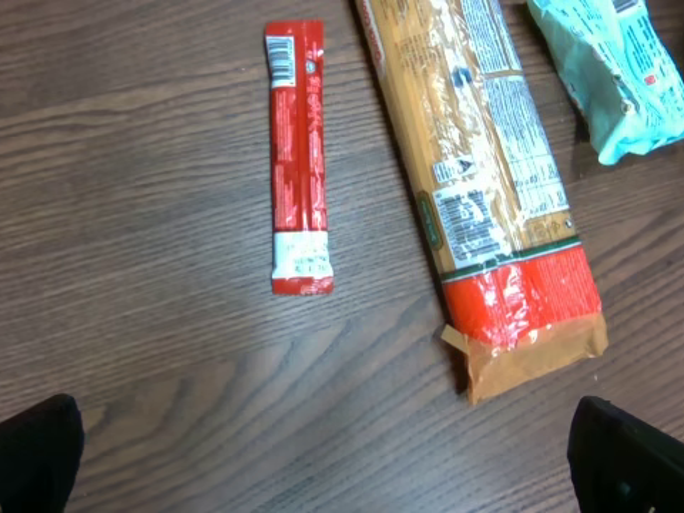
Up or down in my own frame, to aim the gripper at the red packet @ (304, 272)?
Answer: down
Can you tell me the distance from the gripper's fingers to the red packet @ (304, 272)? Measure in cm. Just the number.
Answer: 15.7
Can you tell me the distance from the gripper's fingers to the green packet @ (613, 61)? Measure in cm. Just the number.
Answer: 28.5
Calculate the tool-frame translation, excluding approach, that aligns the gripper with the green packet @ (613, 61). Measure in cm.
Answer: 17.2 to the right; 5.7 up
